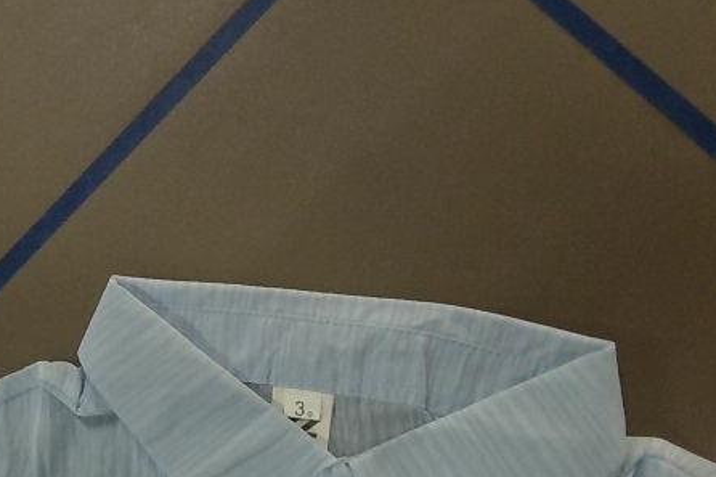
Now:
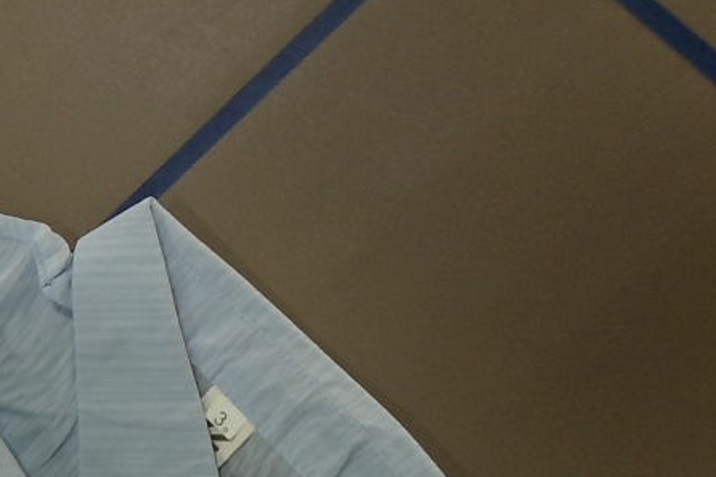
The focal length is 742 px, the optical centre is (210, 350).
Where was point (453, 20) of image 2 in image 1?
[365, 14]
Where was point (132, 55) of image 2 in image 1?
[59, 56]
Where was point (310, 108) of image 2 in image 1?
[230, 104]
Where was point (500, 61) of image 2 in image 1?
[410, 54]
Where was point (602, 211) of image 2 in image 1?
[509, 198]
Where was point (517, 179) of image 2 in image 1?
[428, 169]
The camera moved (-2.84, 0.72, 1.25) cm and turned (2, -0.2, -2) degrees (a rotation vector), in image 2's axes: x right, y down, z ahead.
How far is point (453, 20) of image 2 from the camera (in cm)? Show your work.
Match in image 1: (365, 14)
Lens distortion: small
Without the rotation = (365, 14) rotated by (-2, 0.2, 2) degrees = (376, 50)
Shift in x = 376 - 453 = -77 px
Pixels from centre = 376 - 210 = 166 px
Depth = (focal length · move right - pixels from centre · move ahead) / shift = (742 · (-2.84) - 166 · 1.25) / (-77) = (-2107.28 - 207.5) / (-77) = -2314.78 / (-77) = 30.1 cm
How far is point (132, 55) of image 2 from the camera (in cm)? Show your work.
Match in image 1: (59, 56)
Lens distortion: small
Without the rotation = (59, 56) rotated by (-2, 0.2, 2) degrees = (73, 81)
Shift in x = 73 - 132 = -59 px
Pixels from centre = 73 - 210 = -137 px
Depth = (focal length · move right - pixels from centre · move ahead) / shift = (742 · (-2.84) - (-137) · 1.25) / (-59) = (-2107.28 - (-171.25)) / (-59) = -1936.03 / (-59) = 32.8 cm
